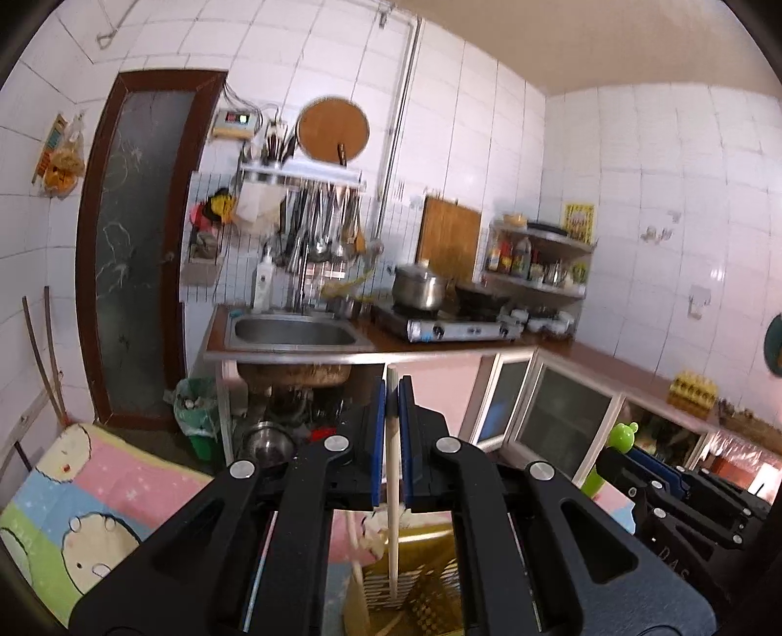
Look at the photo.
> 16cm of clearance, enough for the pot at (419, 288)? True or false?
false
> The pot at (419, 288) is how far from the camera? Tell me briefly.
The camera depth at the pot at (419, 288) is 128cm.
